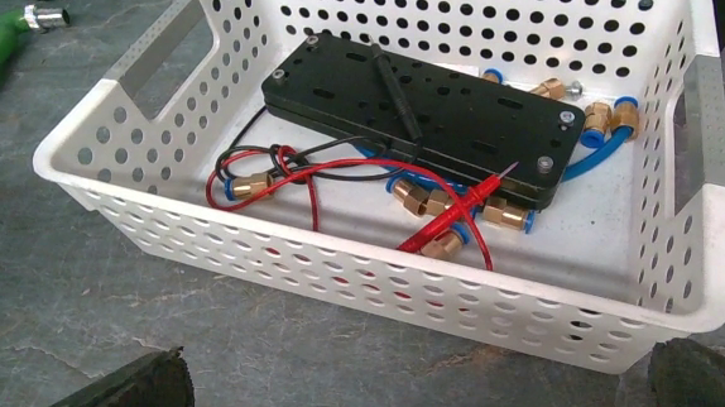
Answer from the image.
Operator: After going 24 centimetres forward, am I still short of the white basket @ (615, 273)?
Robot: No
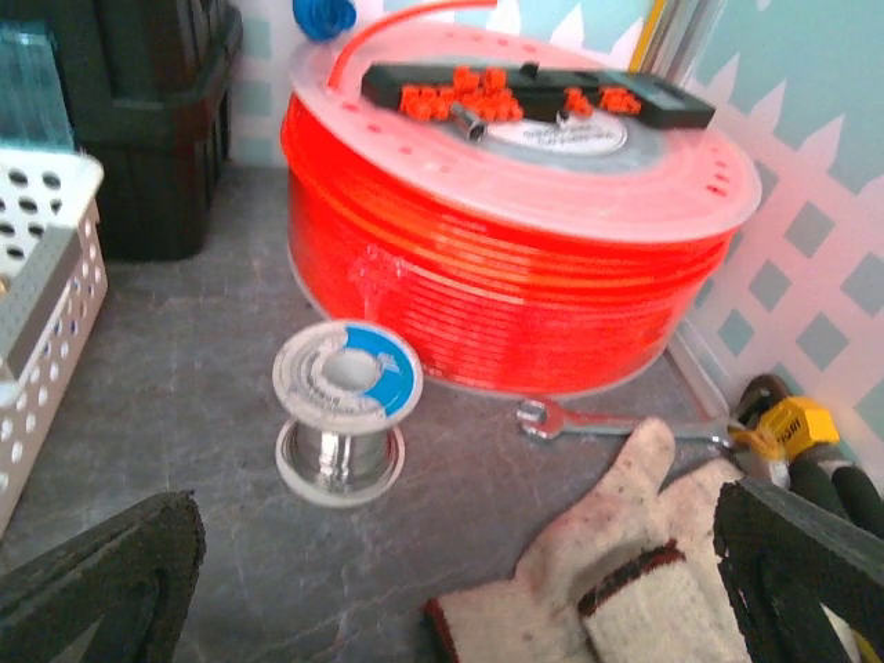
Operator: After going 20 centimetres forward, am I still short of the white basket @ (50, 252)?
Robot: No
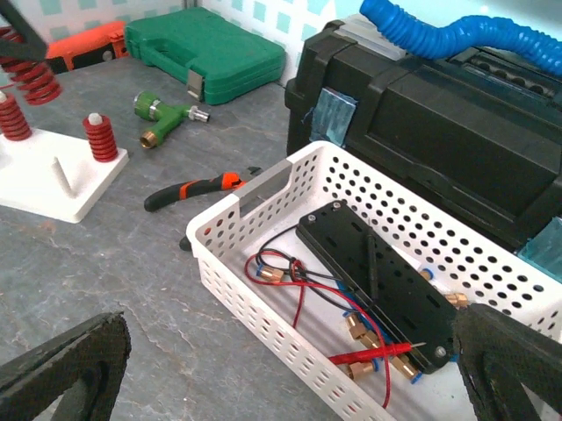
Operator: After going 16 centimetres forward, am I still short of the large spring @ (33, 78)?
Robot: Yes
